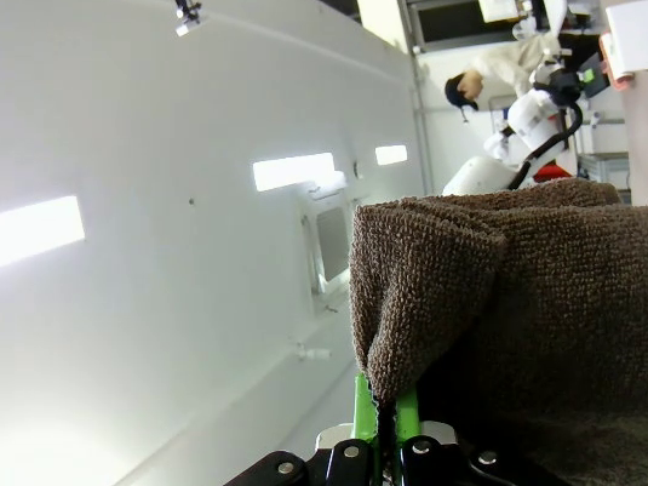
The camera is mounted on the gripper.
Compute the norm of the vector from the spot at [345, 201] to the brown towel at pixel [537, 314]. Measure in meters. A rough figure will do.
approx 3.5 m
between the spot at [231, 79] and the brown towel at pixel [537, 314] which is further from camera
That's the spot at [231, 79].
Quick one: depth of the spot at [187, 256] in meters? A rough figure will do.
That's 2.0 m.
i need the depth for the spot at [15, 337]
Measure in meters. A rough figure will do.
Maybe 1.2 m.
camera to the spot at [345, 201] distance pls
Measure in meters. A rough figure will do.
It's 3.6 m away.
